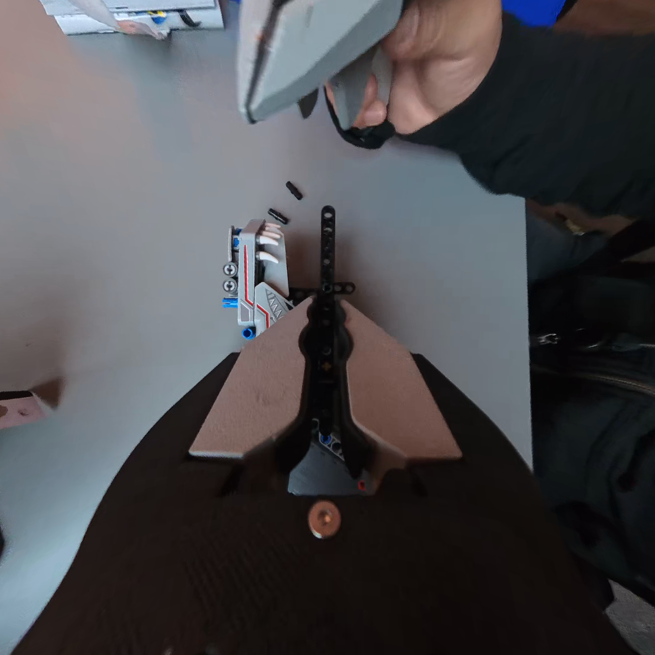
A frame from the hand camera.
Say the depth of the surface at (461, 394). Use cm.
8.0 centimetres.
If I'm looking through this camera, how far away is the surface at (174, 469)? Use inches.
2.4 inches.
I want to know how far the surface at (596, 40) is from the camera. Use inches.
7.4 inches.
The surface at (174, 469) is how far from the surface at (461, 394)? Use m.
0.077 metres.
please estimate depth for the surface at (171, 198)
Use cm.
21.0 centimetres.
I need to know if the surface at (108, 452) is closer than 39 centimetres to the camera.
Yes.
